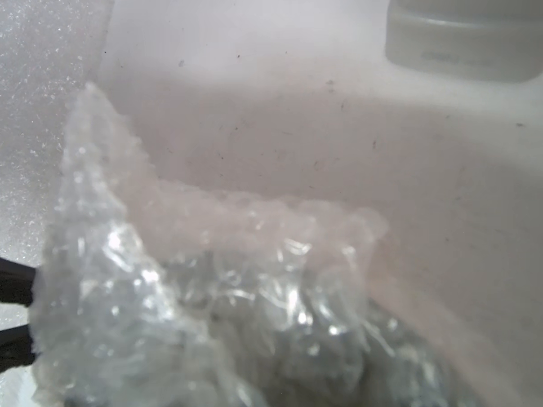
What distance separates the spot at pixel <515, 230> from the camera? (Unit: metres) ~0.100 m
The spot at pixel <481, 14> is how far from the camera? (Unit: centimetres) ~9.1 cm
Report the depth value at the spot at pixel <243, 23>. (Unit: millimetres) ~155 mm
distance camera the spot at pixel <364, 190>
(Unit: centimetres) ~11.9 cm
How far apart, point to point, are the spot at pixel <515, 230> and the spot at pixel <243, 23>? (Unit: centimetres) ~14.2 cm
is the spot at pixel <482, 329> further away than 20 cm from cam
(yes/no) No
